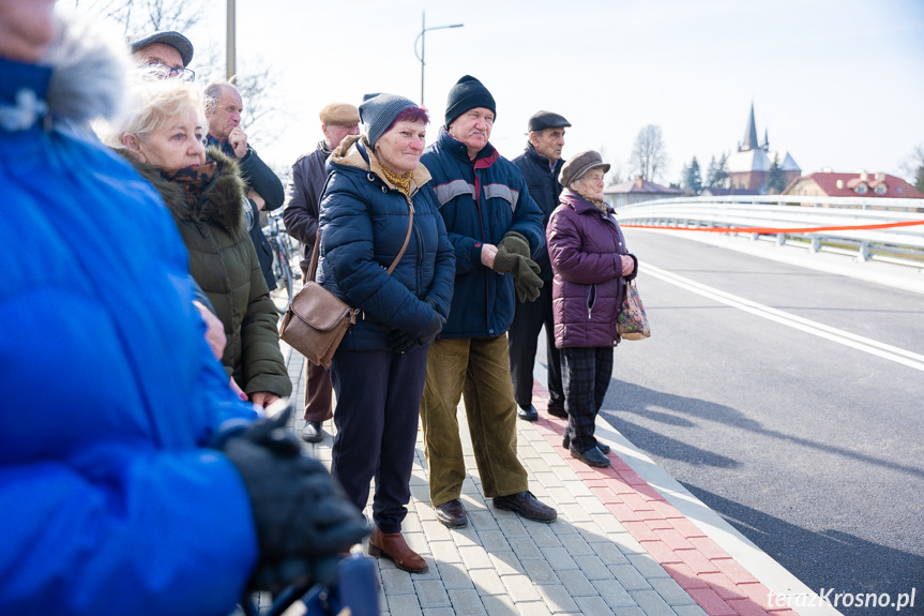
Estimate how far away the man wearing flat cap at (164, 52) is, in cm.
415.2
